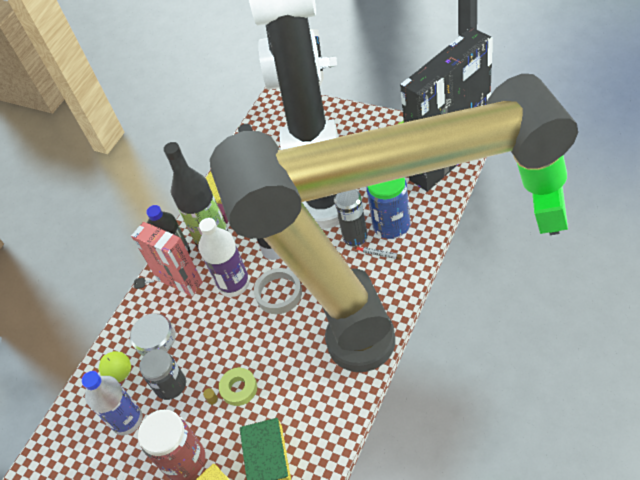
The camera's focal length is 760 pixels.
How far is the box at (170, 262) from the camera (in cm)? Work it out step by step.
Actual size ≈ 17.6 cm
Opposite edges: (147, 223), (190, 295)
Apparent size = √((190 − 147)² + (295 − 223)²) = 84 px
Distance = focal length × actual size ÷ apparent size = 760 × 17.6 ÷ 84 = 159.2 cm
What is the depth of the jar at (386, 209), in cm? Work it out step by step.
Actual size ≈ 7.7 cm
Opposite edges: (370, 213), (408, 206)
Apparent size = √((408 − 370)² + (213 − 206)²) = 39 px
Distance = focal length × actual size ÷ apparent size = 760 × 7.7 ÷ 39 = 150.1 cm
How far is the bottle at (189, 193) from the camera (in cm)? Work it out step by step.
Actual size ≈ 7.4 cm
Opposite edges: (174, 201), (208, 185)
Apparent size = √((208 − 174)² + (201 − 185)²) = 38 px
Distance = focal length × actual size ÷ apparent size = 760 × 7.4 ÷ 38 = 148.0 cm
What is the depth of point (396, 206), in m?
1.49
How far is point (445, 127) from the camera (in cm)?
108.2
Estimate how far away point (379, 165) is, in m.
1.05
